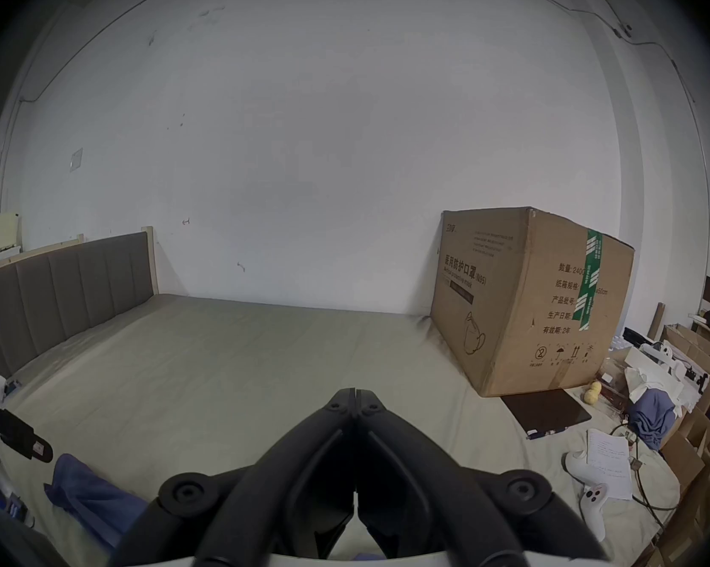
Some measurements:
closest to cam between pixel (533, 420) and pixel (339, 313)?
Pixel (533, 420)
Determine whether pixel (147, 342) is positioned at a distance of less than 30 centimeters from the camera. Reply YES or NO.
NO
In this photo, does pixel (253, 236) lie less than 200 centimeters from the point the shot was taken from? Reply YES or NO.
YES
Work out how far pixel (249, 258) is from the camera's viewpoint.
About 107.4 centimeters
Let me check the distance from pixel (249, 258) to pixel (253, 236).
About 10.8 centimeters
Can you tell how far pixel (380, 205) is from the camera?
About 101.6 centimeters
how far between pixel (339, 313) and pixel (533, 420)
About 83.4 centimeters
